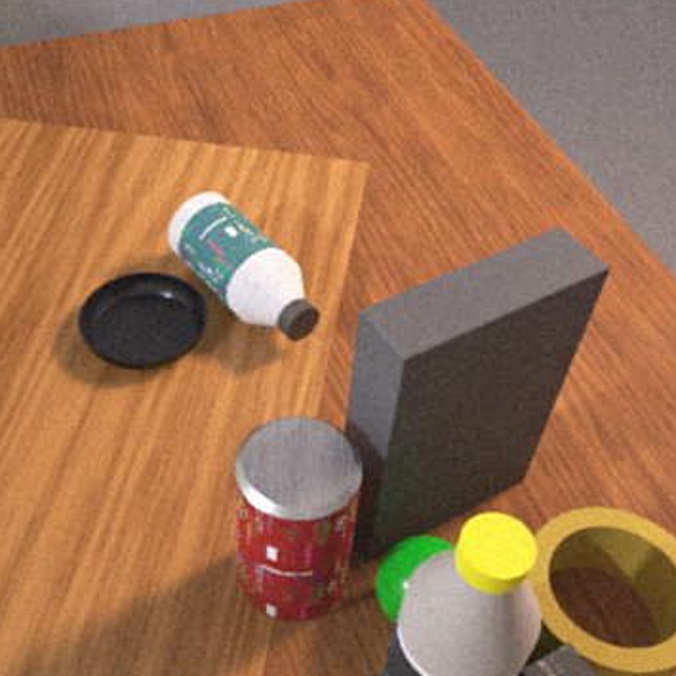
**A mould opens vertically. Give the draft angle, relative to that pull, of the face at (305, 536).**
0 deg

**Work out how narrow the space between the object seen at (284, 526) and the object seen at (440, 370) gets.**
1.1 centimetres

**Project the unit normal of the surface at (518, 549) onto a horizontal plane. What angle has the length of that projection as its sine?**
0 deg

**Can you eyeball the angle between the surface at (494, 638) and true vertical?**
25 deg

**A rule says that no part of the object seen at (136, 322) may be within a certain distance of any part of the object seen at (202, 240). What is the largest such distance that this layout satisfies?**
0.9 centimetres

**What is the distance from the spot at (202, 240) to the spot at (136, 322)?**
8.2 centimetres

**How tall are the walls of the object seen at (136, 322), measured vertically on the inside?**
1.6 centimetres

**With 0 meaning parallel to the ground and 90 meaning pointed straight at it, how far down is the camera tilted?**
46 deg

